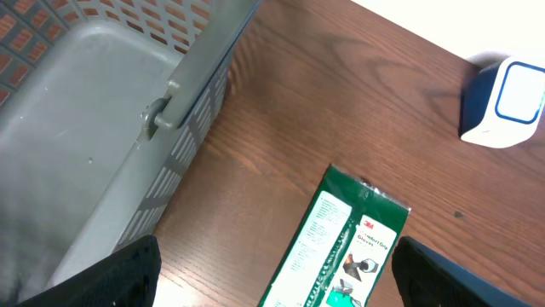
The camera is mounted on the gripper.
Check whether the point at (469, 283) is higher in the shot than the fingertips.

no

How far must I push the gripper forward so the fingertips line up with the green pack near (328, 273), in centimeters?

20.0

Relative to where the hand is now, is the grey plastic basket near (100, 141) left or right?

left

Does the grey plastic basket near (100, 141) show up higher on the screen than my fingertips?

yes

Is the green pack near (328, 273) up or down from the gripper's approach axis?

down

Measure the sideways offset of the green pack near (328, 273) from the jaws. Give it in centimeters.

7.5 right

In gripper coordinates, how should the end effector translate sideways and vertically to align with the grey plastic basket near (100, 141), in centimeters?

22.8 left, 7.2 down

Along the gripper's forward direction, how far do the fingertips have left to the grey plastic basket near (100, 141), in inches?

10.2

